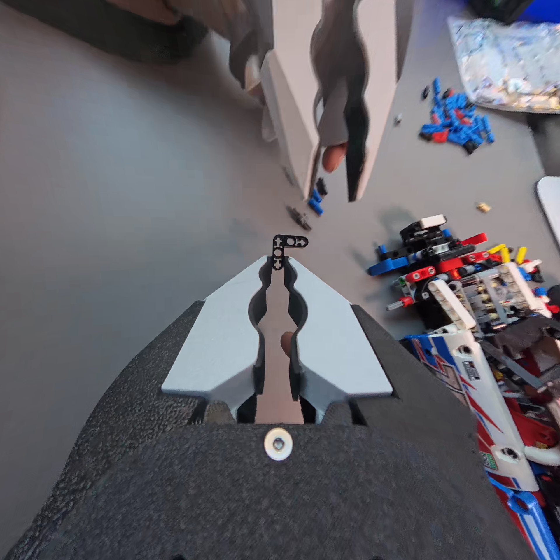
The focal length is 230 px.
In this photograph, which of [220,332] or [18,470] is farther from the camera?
[18,470]

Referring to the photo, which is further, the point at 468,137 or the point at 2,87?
the point at 468,137

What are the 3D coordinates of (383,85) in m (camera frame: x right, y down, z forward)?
(0.055, -0.103, 0.125)

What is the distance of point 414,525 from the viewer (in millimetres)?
40

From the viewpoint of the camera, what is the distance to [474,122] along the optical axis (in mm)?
292

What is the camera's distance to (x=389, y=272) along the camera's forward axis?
210 mm

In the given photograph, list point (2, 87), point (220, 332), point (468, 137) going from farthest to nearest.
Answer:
point (468, 137) → point (2, 87) → point (220, 332)

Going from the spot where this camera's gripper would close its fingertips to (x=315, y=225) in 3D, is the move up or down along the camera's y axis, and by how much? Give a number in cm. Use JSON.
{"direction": "up", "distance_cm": 3.3}

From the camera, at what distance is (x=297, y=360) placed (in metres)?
0.07

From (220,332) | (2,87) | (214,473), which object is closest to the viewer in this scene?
(214,473)

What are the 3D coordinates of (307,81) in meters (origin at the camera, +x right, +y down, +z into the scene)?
(0.013, -0.093, 0.110)

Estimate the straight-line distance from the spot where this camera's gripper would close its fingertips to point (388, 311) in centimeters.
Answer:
11.1

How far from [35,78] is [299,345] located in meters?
0.27

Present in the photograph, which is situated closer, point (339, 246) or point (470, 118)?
point (339, 246)

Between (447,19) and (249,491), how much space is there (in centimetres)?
56.8

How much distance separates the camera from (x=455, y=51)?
0.33 metres

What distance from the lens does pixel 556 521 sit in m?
0.13

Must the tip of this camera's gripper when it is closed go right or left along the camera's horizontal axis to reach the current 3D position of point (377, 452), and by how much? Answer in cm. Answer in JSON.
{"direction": "right", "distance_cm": 2.0}

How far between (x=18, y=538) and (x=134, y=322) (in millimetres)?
111

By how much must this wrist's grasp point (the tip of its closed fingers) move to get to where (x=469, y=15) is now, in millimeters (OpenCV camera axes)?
(290, -390, 207)

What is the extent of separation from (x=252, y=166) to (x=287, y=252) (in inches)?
3.19

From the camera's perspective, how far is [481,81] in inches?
12.33

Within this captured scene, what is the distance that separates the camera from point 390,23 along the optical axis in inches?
4.83

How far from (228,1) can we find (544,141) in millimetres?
438

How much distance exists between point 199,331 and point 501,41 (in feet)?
1.83

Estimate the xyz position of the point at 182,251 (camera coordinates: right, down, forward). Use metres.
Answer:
(-0.070, -0.020, 0.169)

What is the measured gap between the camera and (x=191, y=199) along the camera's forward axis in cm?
18.1
